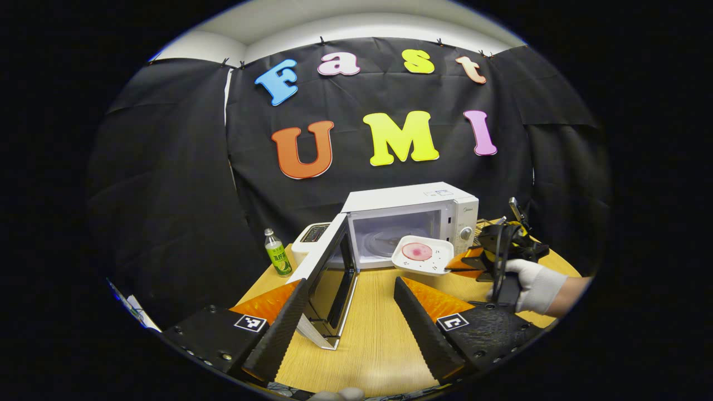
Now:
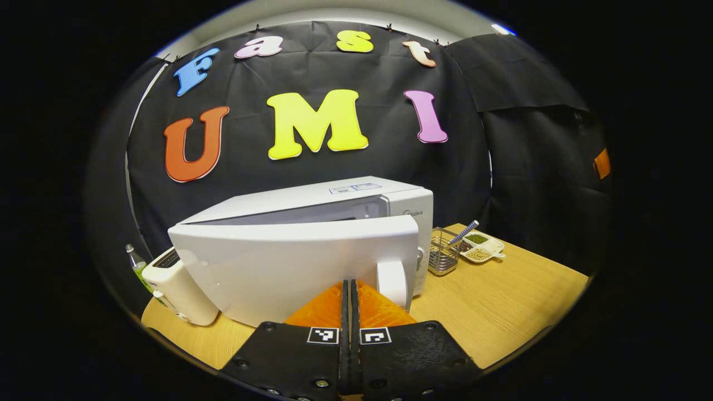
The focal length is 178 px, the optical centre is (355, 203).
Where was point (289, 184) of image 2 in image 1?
[385, 183]
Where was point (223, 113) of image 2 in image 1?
[329, 126]
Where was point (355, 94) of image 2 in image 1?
[428, 115]
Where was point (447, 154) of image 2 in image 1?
[497, 162]
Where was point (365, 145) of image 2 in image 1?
[437, 156]
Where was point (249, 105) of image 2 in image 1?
[349, 121]
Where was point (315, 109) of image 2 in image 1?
[400, 128]
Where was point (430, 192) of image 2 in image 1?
[477, 199]
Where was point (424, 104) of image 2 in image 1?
[479, 123]
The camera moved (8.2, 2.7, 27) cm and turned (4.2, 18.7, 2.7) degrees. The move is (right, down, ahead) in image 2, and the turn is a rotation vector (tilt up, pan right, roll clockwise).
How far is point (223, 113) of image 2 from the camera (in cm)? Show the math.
Match in image 1: (329, 126)
Lens distortion: too large to triangulate
Depth by eye ≈ 41.5 cm
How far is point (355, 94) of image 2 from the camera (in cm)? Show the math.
Match in image 1: (428, 115)
Lens distortion: too large to triangulate
Depth by eye ≈ 56.5 cm
